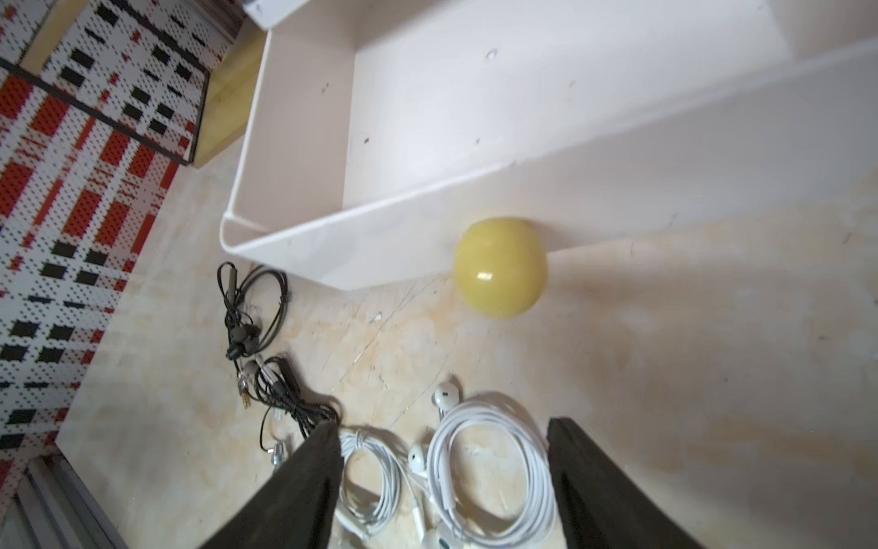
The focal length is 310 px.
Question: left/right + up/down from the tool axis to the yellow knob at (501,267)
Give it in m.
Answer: right 0.016, up 0.050

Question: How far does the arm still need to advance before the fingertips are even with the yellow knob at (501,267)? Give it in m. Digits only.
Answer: 0.015

